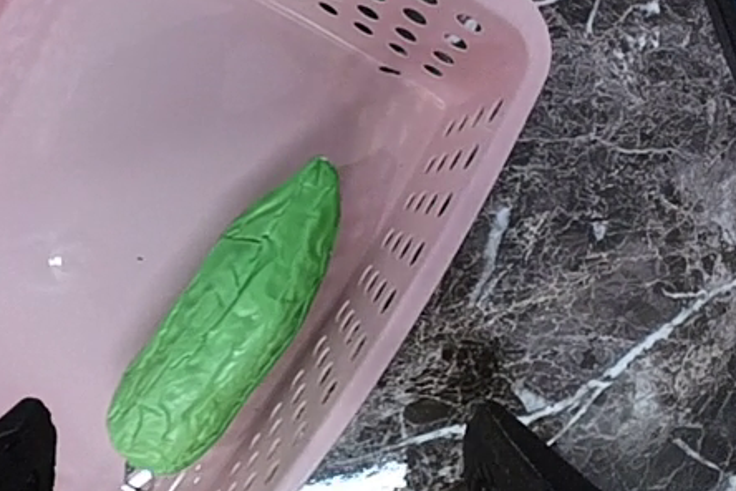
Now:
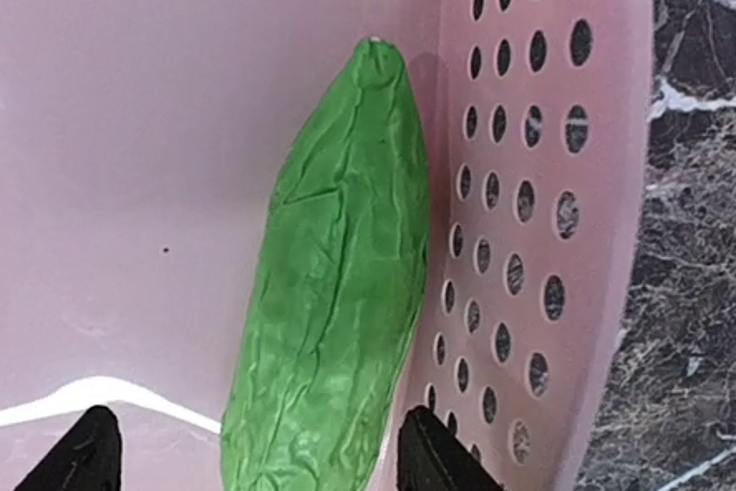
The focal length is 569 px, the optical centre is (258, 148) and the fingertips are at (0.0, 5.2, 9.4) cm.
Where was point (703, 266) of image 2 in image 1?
[569, 139]
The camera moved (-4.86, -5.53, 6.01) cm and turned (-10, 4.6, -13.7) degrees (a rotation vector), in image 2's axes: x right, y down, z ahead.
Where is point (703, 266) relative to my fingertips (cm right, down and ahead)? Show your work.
Same point in image 1: (569, 139)
Lens distortion: too large to triangulate
Depth by eye ≈ 15.9 cm
Right of the camera ≈ 16.1 cm
Down from the camera ≈ 4.2 cm
Offset = (right, down, depth) - fingertips = (16.1, 4.2, 15.9) - (0.0, 5.2, 9.4) = (16.1, -1.0, 6.5) cm
Between the fingers? no
